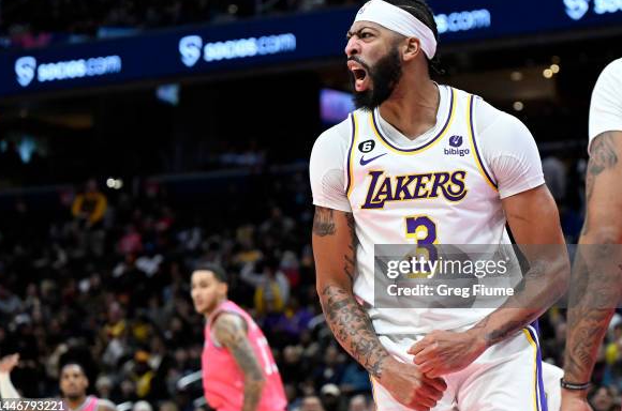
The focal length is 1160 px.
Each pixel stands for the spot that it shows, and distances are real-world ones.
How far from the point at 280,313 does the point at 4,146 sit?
1264cm

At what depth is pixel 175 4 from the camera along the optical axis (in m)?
18.5

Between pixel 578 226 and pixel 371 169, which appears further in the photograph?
pixel 578 226

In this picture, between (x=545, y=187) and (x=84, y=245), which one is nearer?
(x=545, y=187)

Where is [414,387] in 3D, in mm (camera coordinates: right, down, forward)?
(336, 594, 3757)

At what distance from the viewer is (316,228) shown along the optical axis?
4.25m

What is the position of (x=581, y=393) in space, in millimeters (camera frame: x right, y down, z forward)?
(688, 478, 2938)

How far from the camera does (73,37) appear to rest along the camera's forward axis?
1846 centimetres

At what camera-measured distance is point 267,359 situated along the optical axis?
7088 mm

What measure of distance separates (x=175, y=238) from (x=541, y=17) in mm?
7445

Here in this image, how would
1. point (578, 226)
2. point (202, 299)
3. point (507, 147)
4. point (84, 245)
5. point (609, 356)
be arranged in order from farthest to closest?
1. point (84, 245)
2. point (578, 226)
3. point (609, 356)
4. point (202, 299)
5. point (507, 147)

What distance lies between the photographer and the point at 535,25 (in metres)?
14.2

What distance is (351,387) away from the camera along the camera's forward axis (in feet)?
39.4

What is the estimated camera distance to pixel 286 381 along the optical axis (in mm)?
12738

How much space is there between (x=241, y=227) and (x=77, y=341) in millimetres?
4181

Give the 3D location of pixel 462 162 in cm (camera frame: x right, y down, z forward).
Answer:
(52, -15, 399)

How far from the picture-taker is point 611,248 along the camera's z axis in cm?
284

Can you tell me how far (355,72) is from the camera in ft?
13.6

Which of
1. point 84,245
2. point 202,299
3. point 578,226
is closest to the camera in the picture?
point 202,299

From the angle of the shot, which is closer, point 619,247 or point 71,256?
point 619,247

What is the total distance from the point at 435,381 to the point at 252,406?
10.4 feet

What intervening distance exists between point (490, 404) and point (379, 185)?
0.84 m

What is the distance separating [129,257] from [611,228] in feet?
52.1
